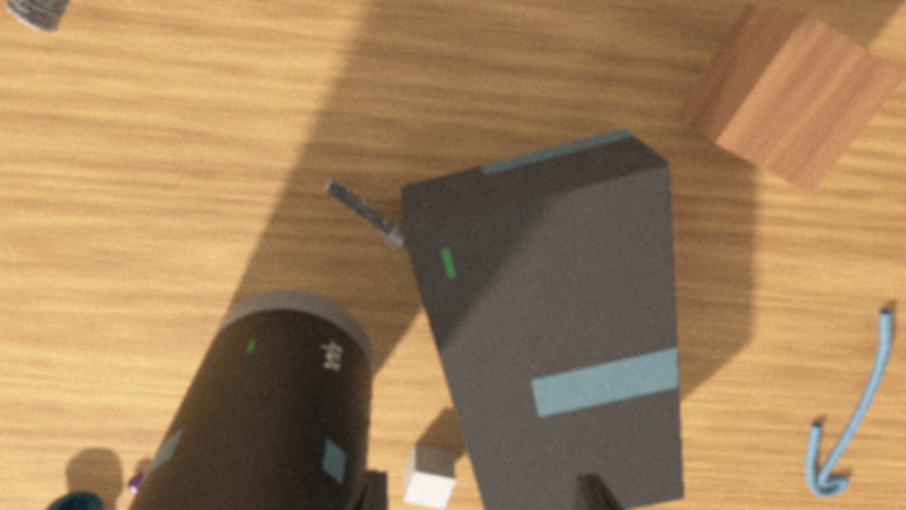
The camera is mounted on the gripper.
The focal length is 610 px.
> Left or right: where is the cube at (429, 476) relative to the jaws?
left
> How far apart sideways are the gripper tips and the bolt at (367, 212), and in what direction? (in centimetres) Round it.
left 4
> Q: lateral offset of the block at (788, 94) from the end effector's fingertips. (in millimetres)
right 89
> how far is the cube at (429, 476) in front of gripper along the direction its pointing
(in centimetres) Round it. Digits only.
10
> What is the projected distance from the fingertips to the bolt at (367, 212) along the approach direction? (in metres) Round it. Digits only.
0.09
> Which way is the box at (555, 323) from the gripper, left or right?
right
